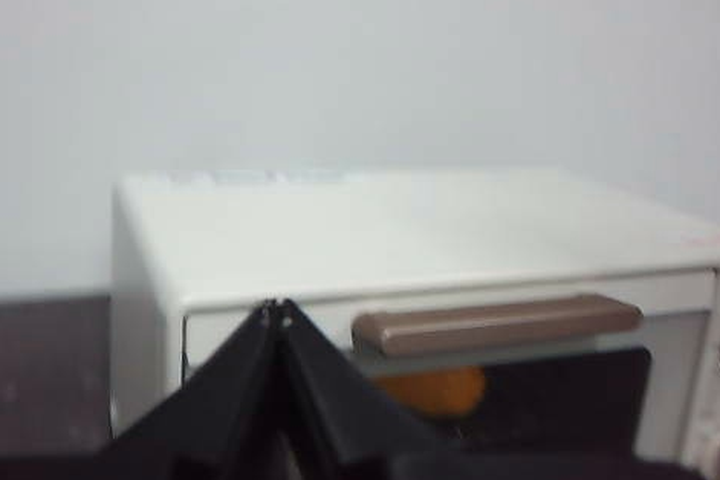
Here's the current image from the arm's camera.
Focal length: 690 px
Looking at this picture, how long is the beige handle at pixel (436, 330) in metres? Number only.
Answer: 0.136
how far away is the beige handle at pixel (436, 330) from the camera in this shot
Use metres. Number only.
Answer: 0.288
